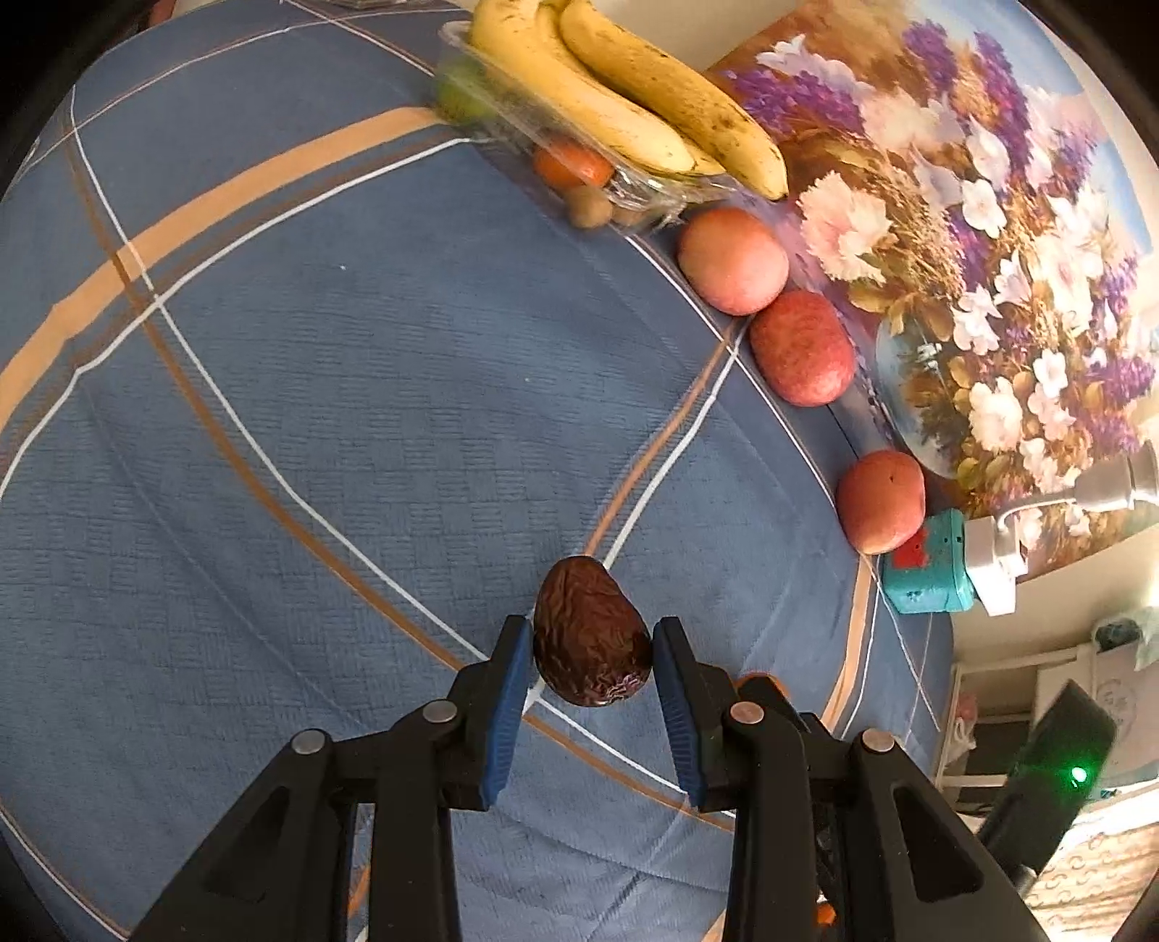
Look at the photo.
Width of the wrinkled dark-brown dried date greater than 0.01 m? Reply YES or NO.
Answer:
YES
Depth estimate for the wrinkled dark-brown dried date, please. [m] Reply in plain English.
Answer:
Depth: 0.118 m.
